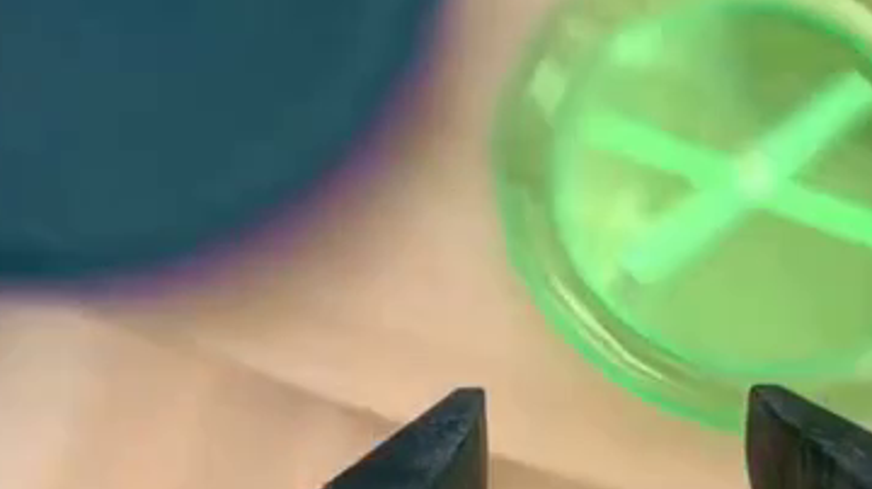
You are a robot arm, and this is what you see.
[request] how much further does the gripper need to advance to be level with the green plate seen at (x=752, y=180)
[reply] 141 mm.
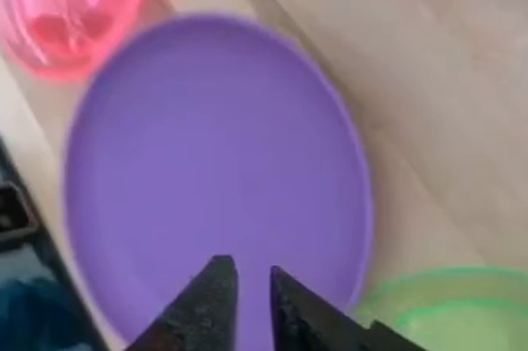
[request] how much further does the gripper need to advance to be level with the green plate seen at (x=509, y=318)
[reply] 81 mm.
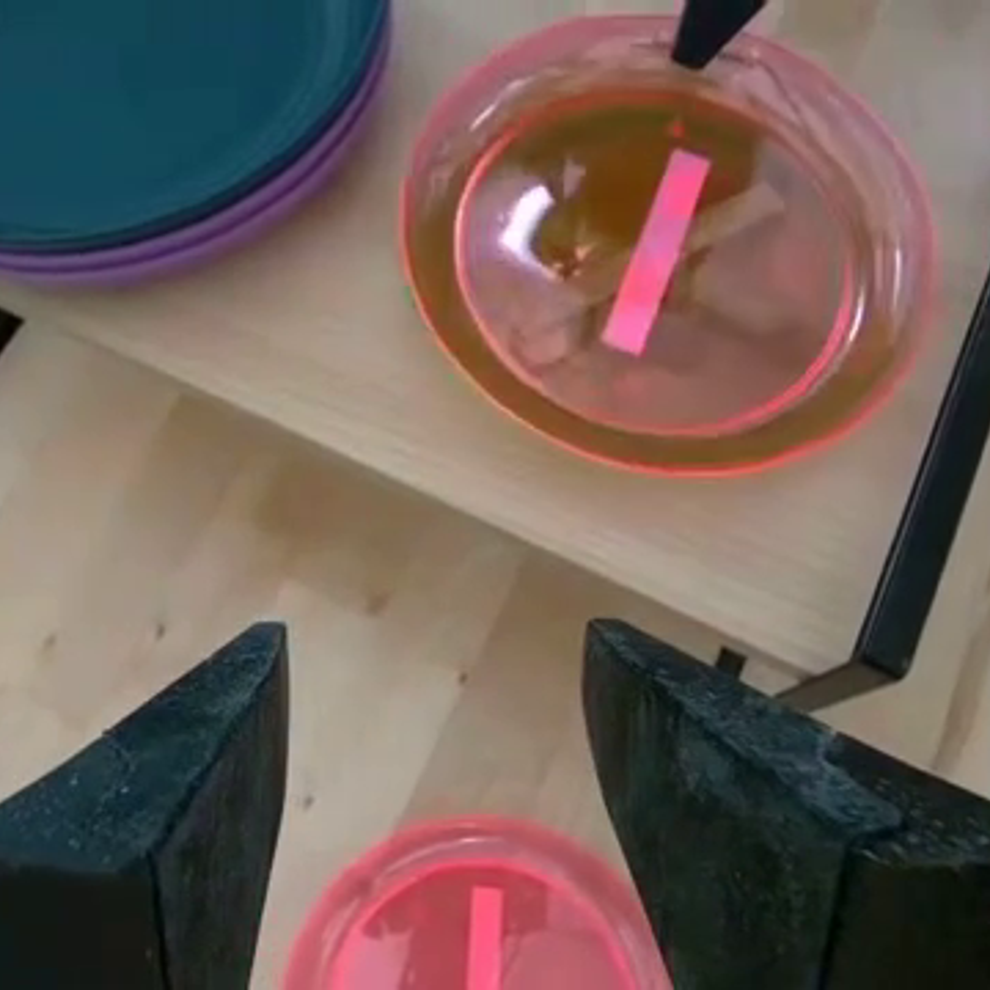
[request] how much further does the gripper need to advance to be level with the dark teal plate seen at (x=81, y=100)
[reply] 221 mm.
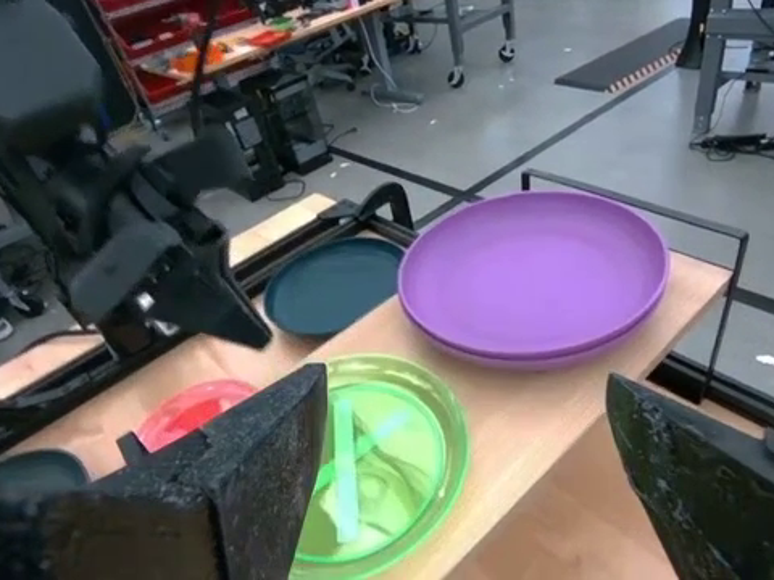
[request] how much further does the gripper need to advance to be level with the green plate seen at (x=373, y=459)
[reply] 173 mm.
